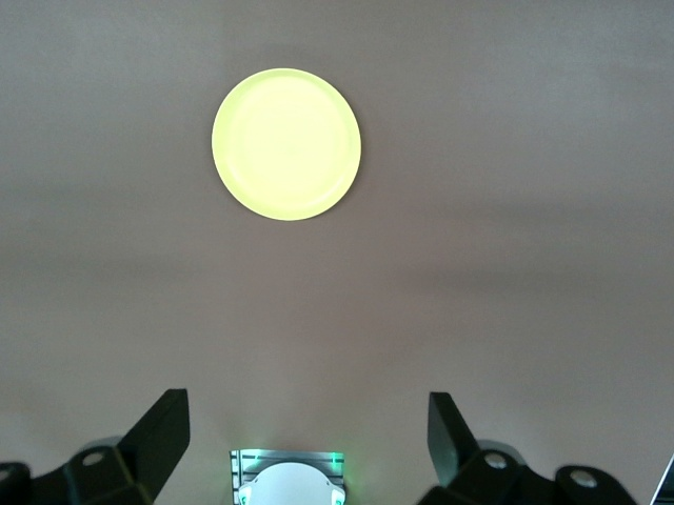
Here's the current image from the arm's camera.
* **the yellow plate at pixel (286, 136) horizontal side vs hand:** left
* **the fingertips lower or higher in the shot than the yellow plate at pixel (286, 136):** lower
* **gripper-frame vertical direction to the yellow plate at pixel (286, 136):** up
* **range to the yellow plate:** 51.5 cm
